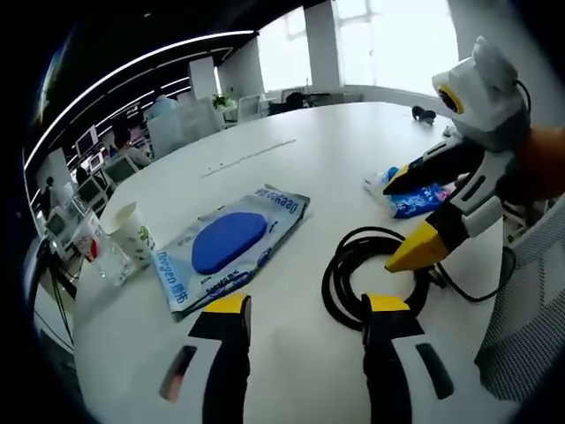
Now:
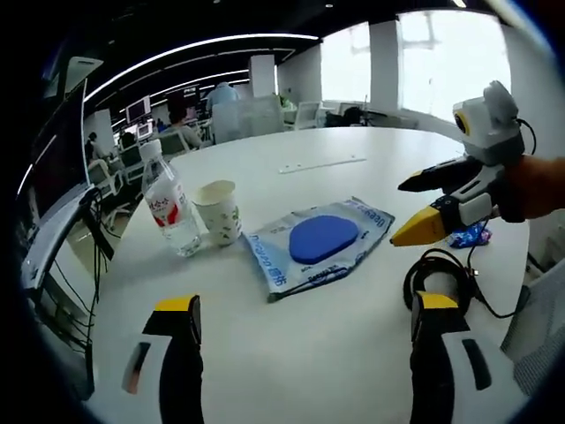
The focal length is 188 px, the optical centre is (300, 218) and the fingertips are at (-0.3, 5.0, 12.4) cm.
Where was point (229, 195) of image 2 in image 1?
[130, 218]
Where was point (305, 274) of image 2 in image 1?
[204, 286]
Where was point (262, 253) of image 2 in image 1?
[167, 270]
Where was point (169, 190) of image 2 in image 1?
[86, 226]
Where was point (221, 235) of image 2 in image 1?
[137, 258]
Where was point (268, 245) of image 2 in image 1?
[175, 259]
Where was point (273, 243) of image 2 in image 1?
[179, 256]
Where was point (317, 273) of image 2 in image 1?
[215, 284]
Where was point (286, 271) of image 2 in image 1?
[188, 286]
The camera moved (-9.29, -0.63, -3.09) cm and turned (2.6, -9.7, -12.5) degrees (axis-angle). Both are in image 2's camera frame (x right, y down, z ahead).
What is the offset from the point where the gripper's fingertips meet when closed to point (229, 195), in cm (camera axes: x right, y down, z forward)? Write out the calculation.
Same point in image 1: (130, 218)
Lens distortion: too large to triangulate
Depth ≈ 23.4 cm
Right of the camera ≈ -9.3 cm
Down from the camera ≈ -3.0 cm
From the fingertips = (right, down, depth) − fingertips = (-9.3, -3.0, 23.4) − (-0.3, 5.0, 12.4) = (-9.0, -8.0, 11.0) cm
Is that point where the fingertips would close? no
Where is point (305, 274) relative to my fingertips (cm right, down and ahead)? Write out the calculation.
Same point in image 1: (204, 286)
Lens distortion: too large to triangulate
Depth ≈ 21.7 cm
Right of the camera ≈ 0.7 cm
Down from the camera ≈ 6.7 cm
From the fingertips = (right, down, depth) − fingertips = (0.7, 6.7, 21.7) − (-0.3, 5.0, 12.4) = (1.0, 1.7, 9.3) cm
Is that point where the fingertips would close? no
